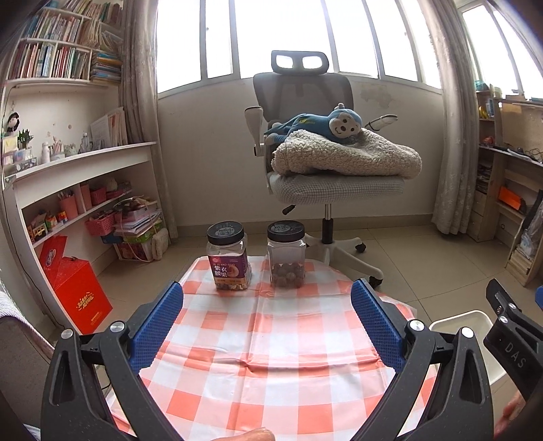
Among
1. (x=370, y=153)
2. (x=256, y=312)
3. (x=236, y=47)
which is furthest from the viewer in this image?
(x=236, y=47)

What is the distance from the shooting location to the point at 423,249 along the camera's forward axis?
1048 millimetres

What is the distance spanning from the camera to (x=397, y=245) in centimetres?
114.2

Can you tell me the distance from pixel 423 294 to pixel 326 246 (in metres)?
0.541

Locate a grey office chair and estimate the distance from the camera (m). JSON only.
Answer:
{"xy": [322, 183], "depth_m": 0.576}

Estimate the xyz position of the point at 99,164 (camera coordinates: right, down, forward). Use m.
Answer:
(-0.808, -0.292, 0.739)

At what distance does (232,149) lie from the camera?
4.182 ft

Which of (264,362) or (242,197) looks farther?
(242,197)

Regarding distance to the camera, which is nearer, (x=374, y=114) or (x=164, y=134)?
(x=374, y=114)

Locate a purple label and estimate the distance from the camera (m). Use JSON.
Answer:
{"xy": [229, 261], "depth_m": 0.504}

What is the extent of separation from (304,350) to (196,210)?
4.218 feet

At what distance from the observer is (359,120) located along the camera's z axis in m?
0.586

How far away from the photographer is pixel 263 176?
1.333 m

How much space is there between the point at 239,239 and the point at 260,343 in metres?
0.246

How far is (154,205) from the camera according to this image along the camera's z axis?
127.9 centimetres

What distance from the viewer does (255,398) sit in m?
0.262

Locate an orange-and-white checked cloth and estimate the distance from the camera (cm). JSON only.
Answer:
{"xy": [271, 339], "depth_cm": 38.8}

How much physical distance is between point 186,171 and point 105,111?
2.881ft

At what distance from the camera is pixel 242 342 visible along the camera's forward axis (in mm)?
382

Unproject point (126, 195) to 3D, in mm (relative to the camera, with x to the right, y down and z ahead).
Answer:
(-1028, -216, 1264)
